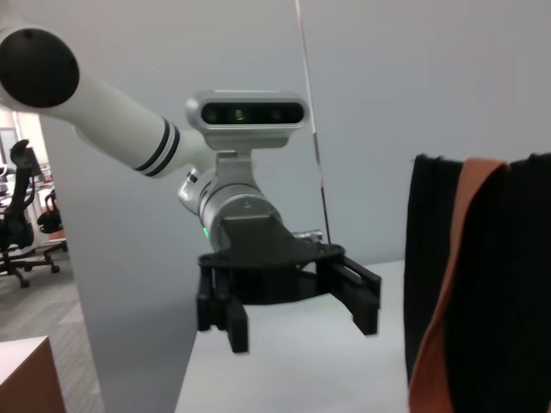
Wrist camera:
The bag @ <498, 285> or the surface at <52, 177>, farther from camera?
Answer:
The surface at <52, 177>
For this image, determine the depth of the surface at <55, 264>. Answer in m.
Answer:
4.124 m
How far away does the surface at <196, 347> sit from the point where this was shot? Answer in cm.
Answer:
58.5 cm
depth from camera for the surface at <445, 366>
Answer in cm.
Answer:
29.3 cm
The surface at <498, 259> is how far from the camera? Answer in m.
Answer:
0.267 m
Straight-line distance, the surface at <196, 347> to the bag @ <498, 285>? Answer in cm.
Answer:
39.6 cm
